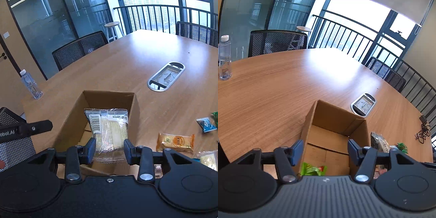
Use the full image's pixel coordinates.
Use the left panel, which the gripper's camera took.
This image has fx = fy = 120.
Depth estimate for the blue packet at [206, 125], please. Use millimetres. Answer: The camera sees the blue packet at [206, 125] at a depth of 269 mm.
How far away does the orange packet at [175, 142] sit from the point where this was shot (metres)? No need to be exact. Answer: Looking through the camera, the orange packet at [175, 142] is about 0.27 m away.
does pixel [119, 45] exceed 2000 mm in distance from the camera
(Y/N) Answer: N
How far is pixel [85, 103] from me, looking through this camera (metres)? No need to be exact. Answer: The distance from the camera to pixel [85, 103] is 0.38 m.
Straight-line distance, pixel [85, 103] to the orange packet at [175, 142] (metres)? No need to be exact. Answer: The direct distance between pixel [85, 103] and the orange packet at [175, 142] works out to 0.28 m.
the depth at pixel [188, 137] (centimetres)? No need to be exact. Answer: Pixel [188, 137] appears at a camera distance of 27 cm.
